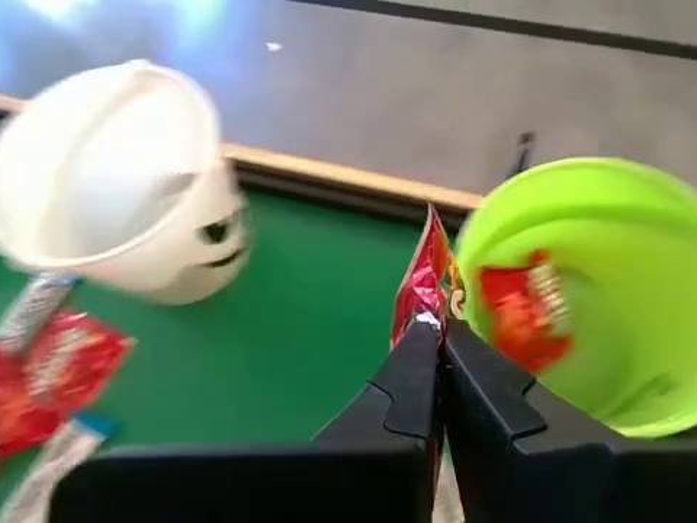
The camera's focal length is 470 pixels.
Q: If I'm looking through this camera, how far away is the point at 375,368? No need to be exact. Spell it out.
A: Thirteen inches
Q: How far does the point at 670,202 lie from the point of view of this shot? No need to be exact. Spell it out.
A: Ten inches
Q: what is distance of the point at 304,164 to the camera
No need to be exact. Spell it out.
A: Sixteen inches
